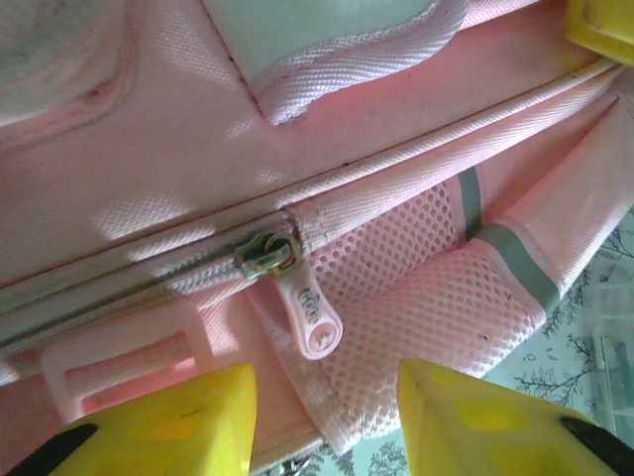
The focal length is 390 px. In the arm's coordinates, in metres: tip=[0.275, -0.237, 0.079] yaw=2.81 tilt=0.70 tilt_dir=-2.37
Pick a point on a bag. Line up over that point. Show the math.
Bag: pixel (423, 212)
Spot straight below the gripper: (308, 370)
Gap right in the picture ≈ 0.039 m
Gap up in the picture ≈ 0.047 m
Picture right, in the arm's axes = (cos(yaw), sin(yaw)) = (cos(2.81), sin(2.81)) = (-0.946, 0.326)
Picture up, in the arm's axes = (-sin(yaw), cos(yaw)) = (-0.326, -0.946)
Move = gap right × picture right + gap up × picture up = 0.039 × (-0.946, 0.326) + 0.047 × (-0.326, -0.946) = (-0.052, -0.032) m
Target = tip + move = (0.275, -0.237) + (-0.052, -0.032) = (0.223, -0.269) m
Length of the move = √((-0.052)² + (-0.032)²) = 0.061 m
Lined up before the move (within 0.02 m)? 0.061 ≥ 0.02, so no
